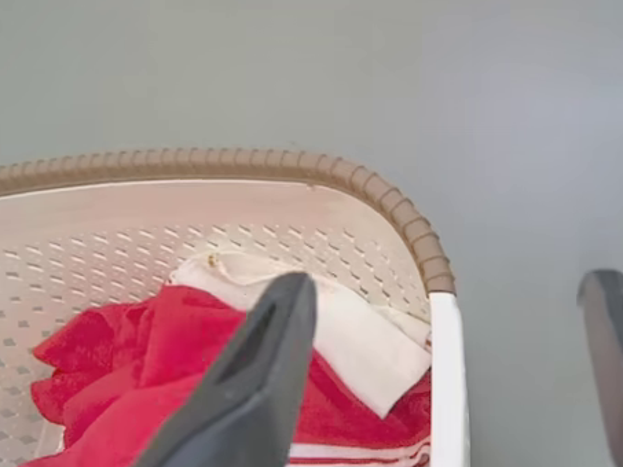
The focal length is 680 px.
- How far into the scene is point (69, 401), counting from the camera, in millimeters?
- About 353 mm.
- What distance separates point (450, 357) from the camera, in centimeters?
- About 19.9 cm.
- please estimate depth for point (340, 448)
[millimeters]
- About 301 mm.
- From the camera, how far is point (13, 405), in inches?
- About 14.8 in.
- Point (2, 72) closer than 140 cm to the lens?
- Yes.
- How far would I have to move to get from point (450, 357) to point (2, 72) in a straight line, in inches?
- About 20.7 in.
